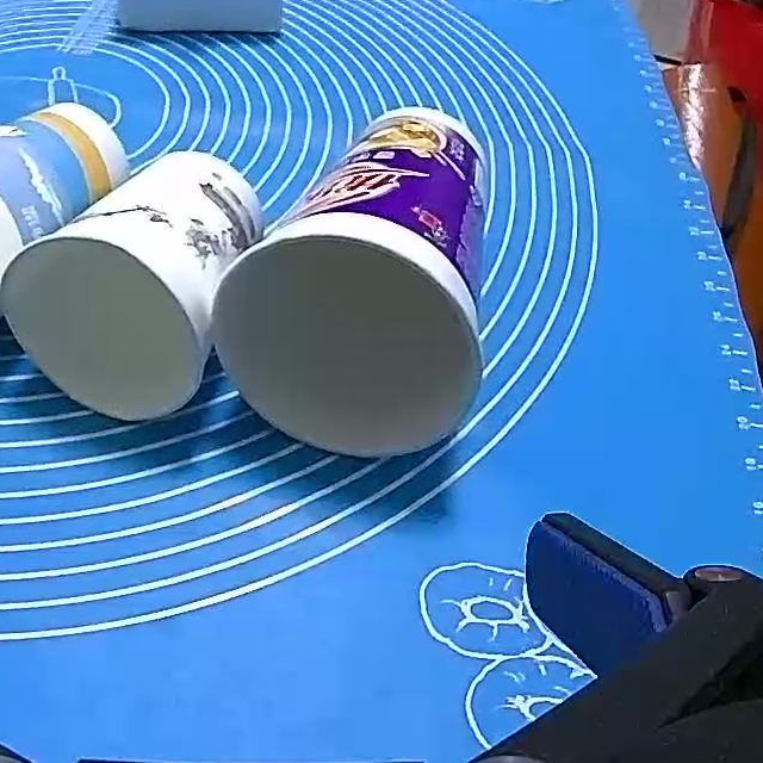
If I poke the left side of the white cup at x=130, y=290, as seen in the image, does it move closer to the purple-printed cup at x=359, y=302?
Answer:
yes
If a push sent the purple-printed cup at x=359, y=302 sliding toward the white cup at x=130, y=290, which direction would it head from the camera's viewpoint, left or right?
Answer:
left
